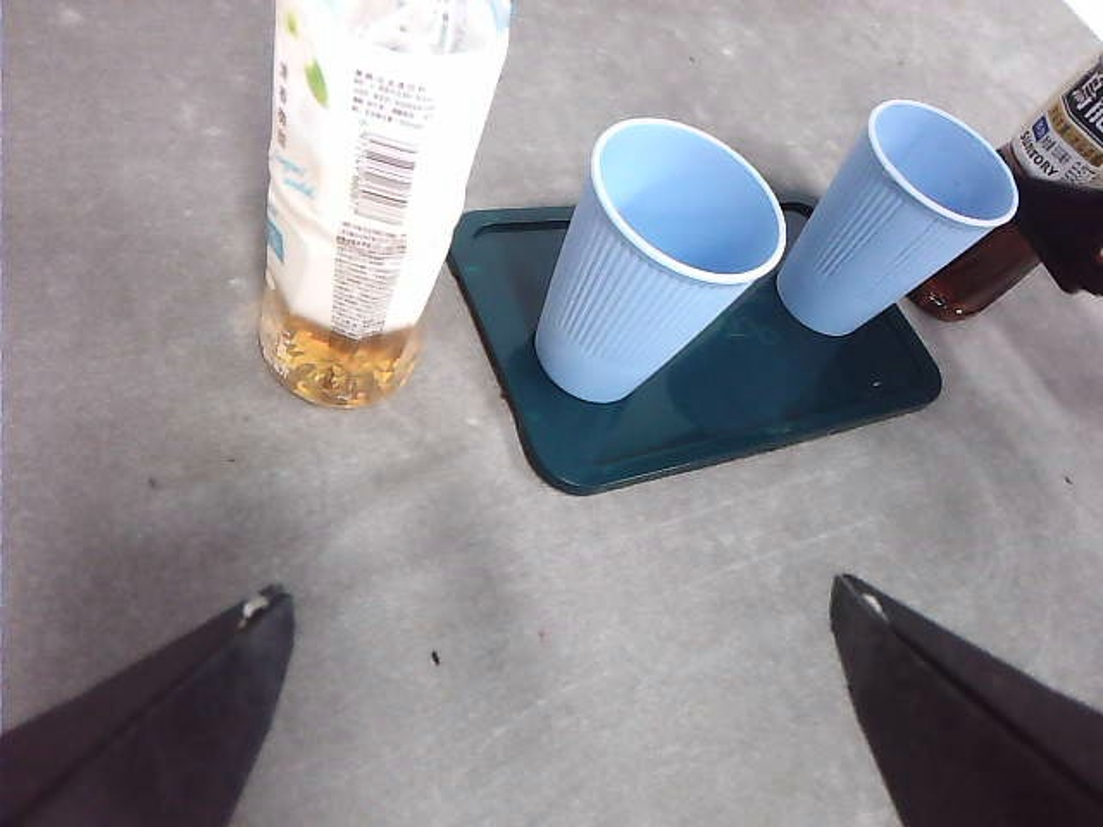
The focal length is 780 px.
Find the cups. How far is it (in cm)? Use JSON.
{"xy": [655, 259], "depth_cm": 28.2}
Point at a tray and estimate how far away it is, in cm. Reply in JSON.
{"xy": [724, 416], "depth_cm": 39.7}
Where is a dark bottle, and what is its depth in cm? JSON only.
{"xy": [965, 285], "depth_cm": 48.9}
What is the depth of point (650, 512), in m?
0.36
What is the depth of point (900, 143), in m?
0.42
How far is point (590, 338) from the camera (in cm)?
33.2
